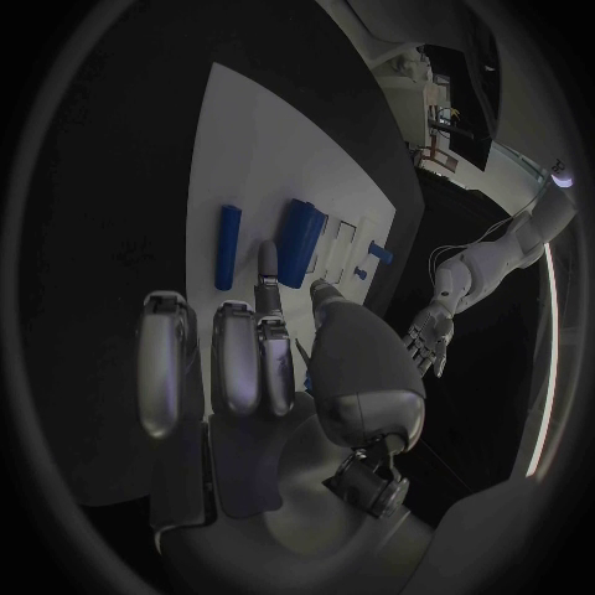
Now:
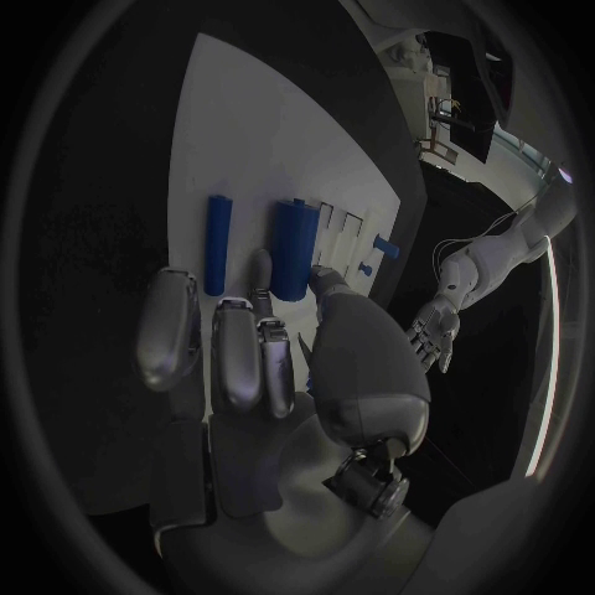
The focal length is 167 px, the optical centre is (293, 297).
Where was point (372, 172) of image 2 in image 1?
[366, 183]
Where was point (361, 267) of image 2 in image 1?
[356, 271]
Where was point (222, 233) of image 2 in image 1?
[232, 236]
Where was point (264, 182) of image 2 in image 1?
[268, 194]
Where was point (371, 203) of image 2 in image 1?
[365, 212]
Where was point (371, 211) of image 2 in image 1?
[365, 219]
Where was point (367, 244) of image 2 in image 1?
[362, 250]
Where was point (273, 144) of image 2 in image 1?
[276, 161]
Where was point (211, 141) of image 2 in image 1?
[224, 159]
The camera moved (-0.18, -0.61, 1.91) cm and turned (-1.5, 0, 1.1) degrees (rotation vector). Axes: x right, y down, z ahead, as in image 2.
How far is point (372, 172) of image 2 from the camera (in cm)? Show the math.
Match in image 1: (366, 183)
Lens distortion: too large to triangulate
Estimated depth ≈ 18.9 cm
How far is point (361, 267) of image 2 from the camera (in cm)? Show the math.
Match in image 1: (356, 271)
Lens distortion: small
Corrected for the turn = (356, 271) rotated by (1.5, 0, -1.1) degrees = (356, 265)
Disparity in x = 356 − 361 = -5 px, too small to triangulate
Estimated depth ≈ 25.2 cm
